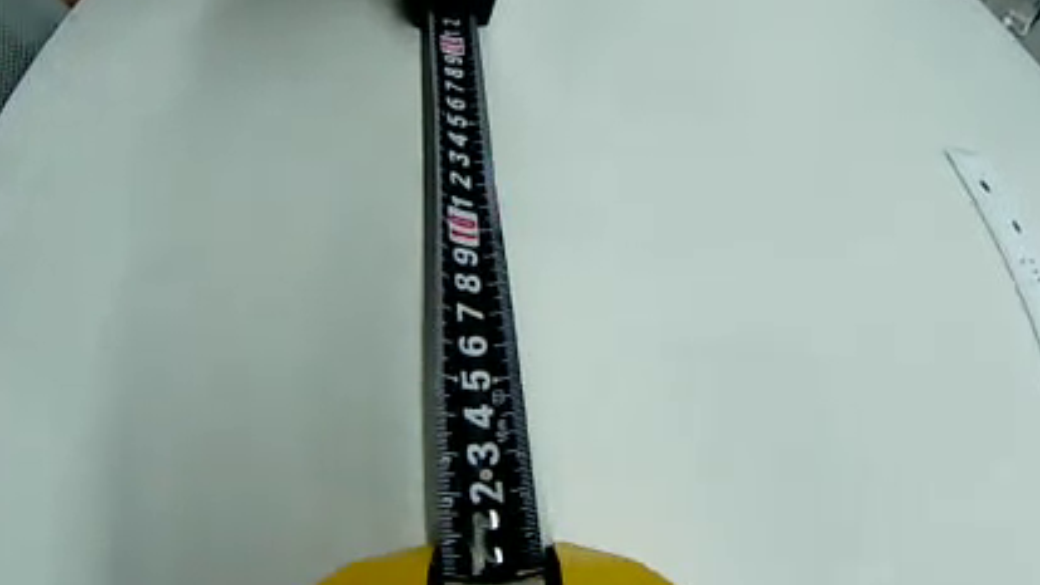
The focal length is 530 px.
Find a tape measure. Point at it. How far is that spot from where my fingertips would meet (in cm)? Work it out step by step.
Where the fingertips would meet: pixel (517, 543), depth ~ 12.5 cm
Tape measure: pixel (488, 538), depth ~ 11.6 cm
Ahead = object depth - fingertip depth = 11.6 - 12.5 = -0.9 cm
Right of the fingertips ~ -0.7 cm
Down from the fingertips ~ -0.6 cm
Straight-line distance = sqrt(ahead**2 + right**2 + down**2) = sqrt((-0.9)**2 + (-0.7)**2 + (-0.6)**2) = 1.3 cm
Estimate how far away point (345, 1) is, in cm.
24.0
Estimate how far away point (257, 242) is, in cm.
16.7
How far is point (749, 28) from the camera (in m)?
0.264
